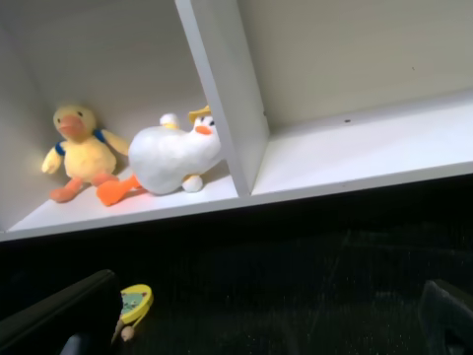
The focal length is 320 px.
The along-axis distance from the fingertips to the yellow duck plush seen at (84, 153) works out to 0.32 m.
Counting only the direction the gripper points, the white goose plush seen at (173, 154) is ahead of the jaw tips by 0.24 m.
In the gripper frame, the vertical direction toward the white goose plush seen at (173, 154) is down.
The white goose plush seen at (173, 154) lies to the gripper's left.
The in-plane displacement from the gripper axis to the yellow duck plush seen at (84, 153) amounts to 0.27 m left and 0.10 m down.
